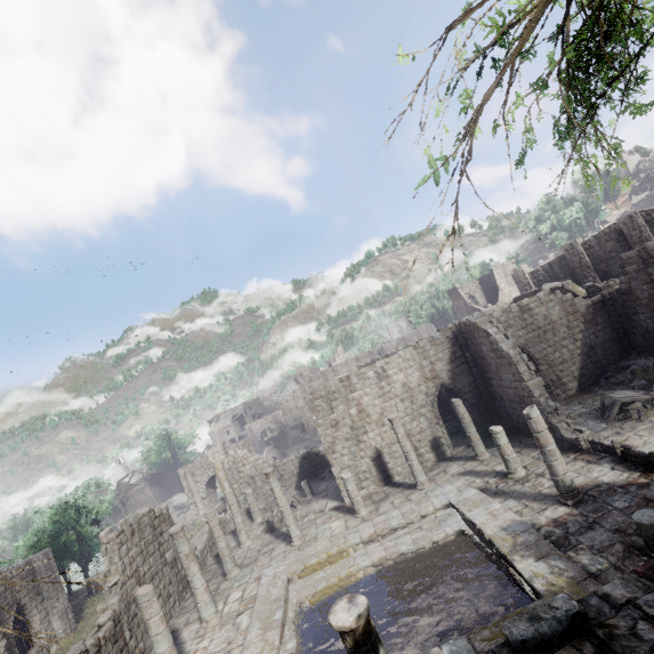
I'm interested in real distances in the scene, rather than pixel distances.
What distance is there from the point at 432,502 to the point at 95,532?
28.5 meters

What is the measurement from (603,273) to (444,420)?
1791 centimetres

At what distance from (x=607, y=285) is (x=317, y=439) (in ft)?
170

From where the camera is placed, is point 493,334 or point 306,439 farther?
point 306,439

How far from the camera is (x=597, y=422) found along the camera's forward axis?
1705 cm

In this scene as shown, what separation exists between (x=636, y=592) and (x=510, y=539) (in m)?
9.68

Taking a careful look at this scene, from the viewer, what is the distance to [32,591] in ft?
77.5

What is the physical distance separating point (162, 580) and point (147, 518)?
109 inches

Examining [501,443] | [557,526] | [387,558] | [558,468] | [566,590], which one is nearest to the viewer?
[566,590]

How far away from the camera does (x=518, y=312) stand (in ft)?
74.5

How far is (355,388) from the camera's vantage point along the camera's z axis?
22.0m

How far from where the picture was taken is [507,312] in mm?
22707

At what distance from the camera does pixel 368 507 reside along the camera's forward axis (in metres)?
19.0

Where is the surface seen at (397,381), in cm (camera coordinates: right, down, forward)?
(434, 341, 2211)

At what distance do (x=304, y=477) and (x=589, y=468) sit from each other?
21.3 m

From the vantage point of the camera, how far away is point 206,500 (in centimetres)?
3909

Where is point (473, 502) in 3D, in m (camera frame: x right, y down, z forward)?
(5.74, 6.94, 13.99)

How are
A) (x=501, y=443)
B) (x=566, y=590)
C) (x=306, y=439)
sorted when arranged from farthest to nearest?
1. (x=306, y=439)
2. (x=501, y=443)
3. (x=566, y=590)

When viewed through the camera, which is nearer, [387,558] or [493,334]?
[387,558]

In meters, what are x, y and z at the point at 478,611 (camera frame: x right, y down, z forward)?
(4.09, 7.67, 9.50)

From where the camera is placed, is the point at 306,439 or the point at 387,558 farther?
the point at 306,439

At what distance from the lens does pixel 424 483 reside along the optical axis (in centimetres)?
1826

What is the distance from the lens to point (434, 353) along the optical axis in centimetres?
2235
